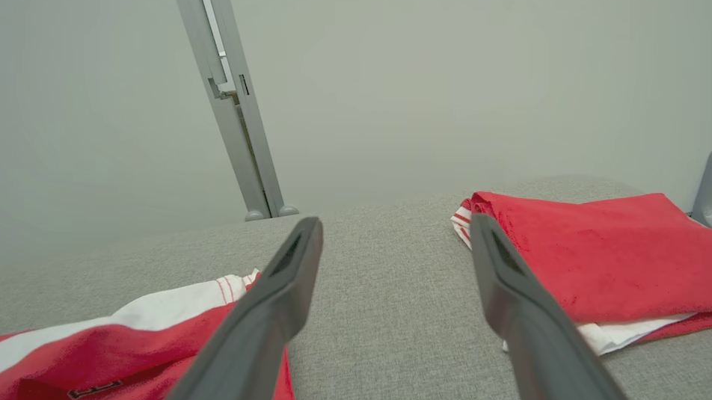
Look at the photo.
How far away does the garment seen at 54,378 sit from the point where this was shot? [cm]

20.4 cm or so.

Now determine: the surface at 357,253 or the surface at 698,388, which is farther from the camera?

The surface at 357,253 is deeper.

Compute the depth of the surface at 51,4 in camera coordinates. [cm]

It's about 59.6 cm away.

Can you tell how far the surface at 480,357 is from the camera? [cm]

22.9 cm or so.

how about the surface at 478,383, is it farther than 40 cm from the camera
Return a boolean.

False

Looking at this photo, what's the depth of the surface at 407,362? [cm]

About 23.4 cm.

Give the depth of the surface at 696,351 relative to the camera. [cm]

Roughly 20.7 cm from the viewpoint.

